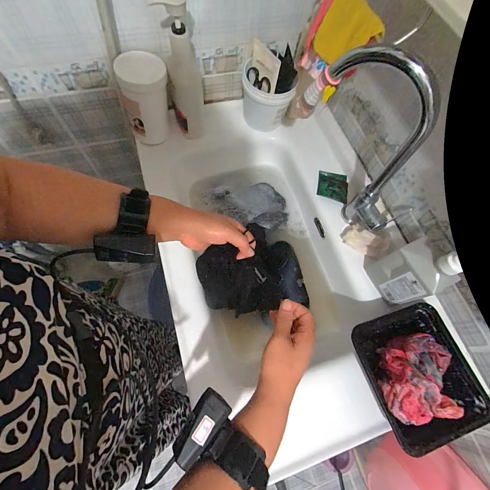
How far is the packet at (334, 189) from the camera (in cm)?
61.5
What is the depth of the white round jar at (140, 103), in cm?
57.0
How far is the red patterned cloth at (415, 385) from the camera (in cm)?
41.4
